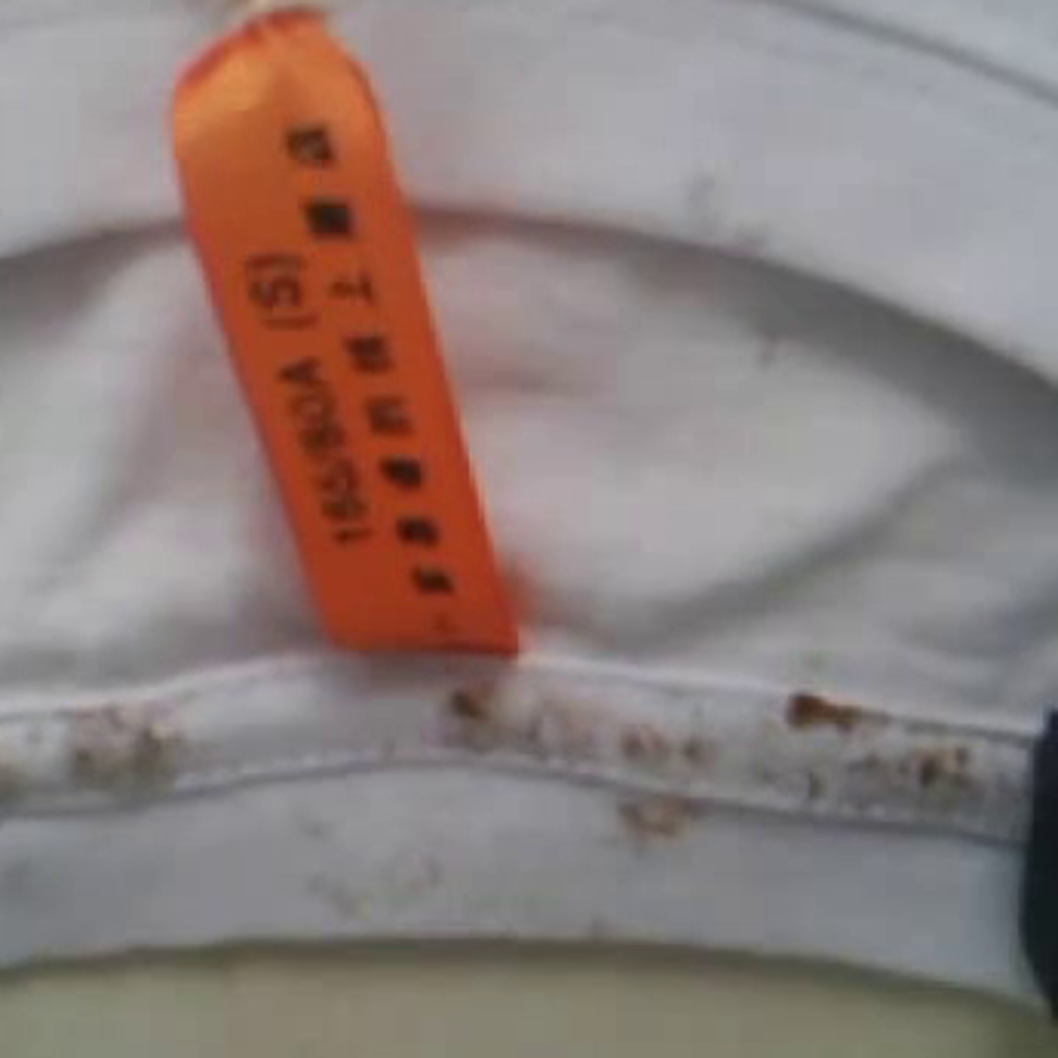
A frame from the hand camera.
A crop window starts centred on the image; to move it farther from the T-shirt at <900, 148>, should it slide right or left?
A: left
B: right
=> A: left
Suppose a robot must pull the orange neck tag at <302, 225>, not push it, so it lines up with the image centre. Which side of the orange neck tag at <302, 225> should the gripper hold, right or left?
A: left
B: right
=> B: right
